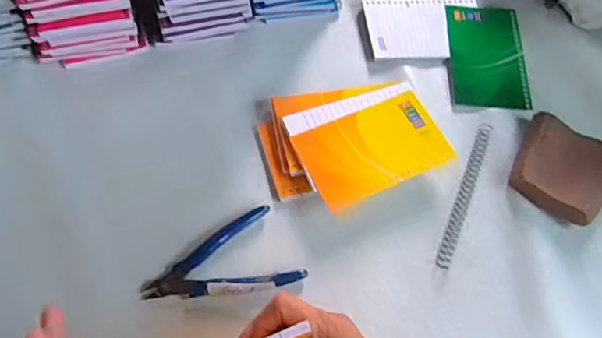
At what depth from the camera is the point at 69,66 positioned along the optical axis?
0.493 m

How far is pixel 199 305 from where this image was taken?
1.298ft

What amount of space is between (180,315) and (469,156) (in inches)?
11.60

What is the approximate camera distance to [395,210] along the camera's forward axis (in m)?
0.455

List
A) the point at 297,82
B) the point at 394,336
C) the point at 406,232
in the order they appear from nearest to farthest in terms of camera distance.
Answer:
1. the point at 394,336
2. the point at 406,232
3. the point at 297,82

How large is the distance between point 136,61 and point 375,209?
0.902 ft

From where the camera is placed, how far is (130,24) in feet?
1.579

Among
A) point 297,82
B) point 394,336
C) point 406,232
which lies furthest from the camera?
point 297,82

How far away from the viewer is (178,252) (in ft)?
1.373

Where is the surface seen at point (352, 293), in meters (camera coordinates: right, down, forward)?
(0.043, 0.102, 0.415)

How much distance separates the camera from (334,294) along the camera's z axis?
0.413 metres

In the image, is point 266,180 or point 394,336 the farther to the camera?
point 266,180

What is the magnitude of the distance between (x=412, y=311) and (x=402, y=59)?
10.22 inches

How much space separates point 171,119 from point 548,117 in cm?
36.4

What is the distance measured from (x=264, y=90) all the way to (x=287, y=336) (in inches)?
10.28

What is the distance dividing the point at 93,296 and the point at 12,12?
259mm

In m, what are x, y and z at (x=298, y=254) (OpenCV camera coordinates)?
(-0.002, 0.072, 0.426)

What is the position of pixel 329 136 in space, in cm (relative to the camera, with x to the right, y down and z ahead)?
(2.6, -2.9, 45.6)

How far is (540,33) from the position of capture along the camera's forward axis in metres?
0.557

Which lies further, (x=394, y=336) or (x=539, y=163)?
(x=539, y=163)

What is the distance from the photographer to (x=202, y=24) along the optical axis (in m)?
0.511

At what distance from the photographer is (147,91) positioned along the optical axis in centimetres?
49.4

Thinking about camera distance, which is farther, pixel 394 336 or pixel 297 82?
pixel 297 82
